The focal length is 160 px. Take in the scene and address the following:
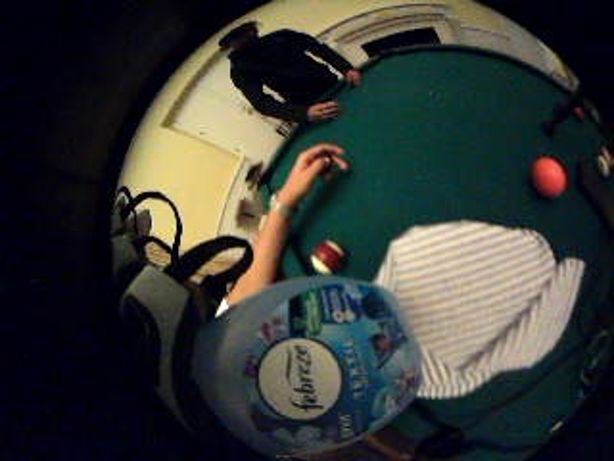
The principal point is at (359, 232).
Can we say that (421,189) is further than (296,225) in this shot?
No

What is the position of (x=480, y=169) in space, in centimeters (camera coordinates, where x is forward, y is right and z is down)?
(19.0, 19.3, -10.0)

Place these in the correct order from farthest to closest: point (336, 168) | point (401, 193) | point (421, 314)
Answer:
point (336, 168), point (401, 193), point (421, 314)

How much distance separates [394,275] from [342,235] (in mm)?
134

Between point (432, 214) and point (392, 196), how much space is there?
80mm

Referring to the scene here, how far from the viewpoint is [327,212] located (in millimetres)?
356

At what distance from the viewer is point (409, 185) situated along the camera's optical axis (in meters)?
0.258

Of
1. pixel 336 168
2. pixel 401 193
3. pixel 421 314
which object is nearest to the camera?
pixel 421 314

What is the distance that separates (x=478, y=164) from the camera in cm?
19.2

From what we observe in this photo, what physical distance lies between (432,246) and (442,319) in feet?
0.346

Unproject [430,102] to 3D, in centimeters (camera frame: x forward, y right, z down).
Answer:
(26.0, 16.7, -30.5)

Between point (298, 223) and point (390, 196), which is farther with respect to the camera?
point (298, 223)

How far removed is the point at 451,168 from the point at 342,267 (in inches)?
10.54

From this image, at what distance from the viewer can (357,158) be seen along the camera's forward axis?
34.5cm

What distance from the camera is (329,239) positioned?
334 millimetres

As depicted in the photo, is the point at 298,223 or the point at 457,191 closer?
the point at 457,191

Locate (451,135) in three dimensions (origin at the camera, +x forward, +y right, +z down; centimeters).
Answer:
(22.3, 17.1, -18.0)

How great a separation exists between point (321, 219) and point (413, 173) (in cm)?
22.5

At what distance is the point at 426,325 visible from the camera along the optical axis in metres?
0.179

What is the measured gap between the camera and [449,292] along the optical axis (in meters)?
0.179

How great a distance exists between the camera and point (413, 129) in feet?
0.900

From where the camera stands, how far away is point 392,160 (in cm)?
28.8

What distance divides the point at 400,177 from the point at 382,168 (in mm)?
47
